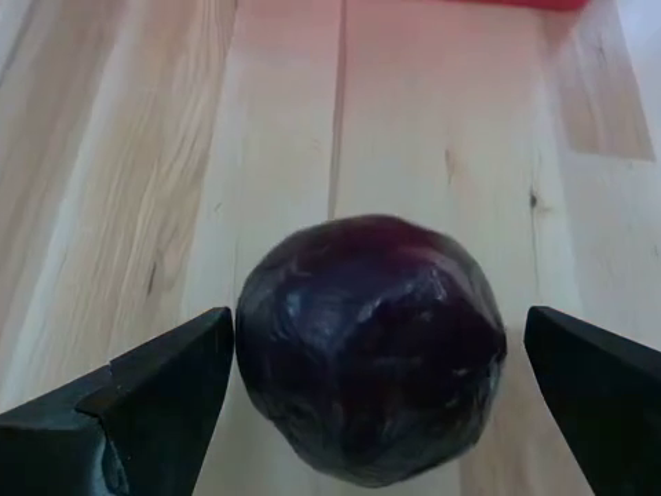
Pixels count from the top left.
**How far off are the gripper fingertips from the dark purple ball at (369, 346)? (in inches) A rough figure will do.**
1

